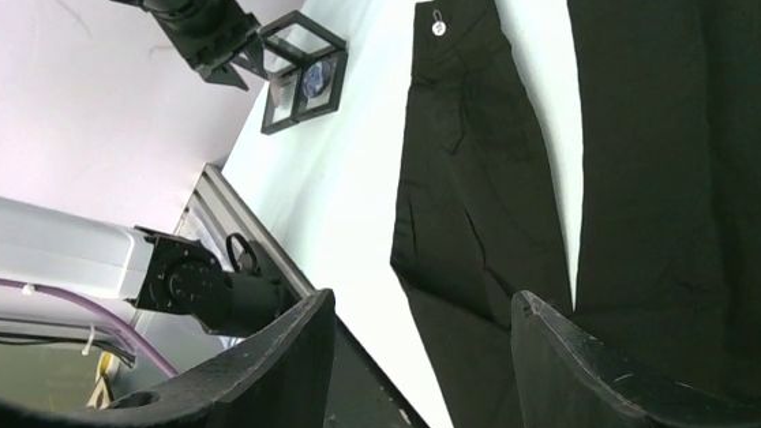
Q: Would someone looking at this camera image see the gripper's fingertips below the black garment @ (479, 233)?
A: Yes.
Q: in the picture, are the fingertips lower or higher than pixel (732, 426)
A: Higher.
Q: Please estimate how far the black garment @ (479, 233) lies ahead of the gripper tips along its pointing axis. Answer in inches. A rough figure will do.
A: Approximately 6 inches.
